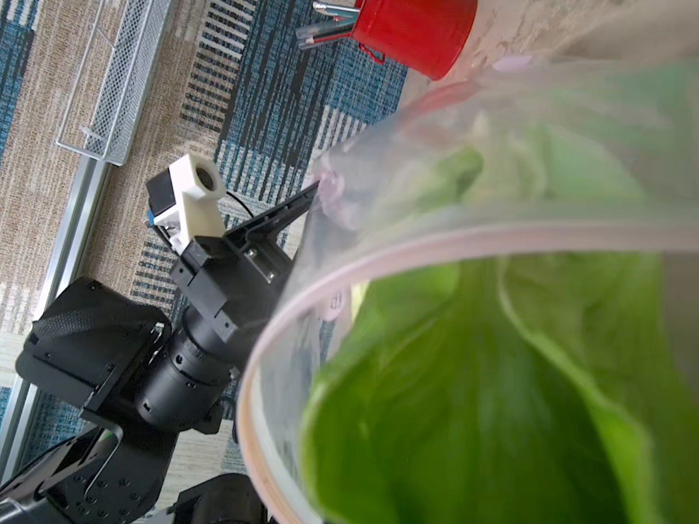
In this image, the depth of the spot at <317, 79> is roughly 626 mm.
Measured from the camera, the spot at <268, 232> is 276 mm away.
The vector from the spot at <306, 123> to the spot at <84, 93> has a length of 318 mm.
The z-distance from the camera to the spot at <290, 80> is 616 mm.
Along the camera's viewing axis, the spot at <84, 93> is 551 mm out.
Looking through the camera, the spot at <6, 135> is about 535 mm away.
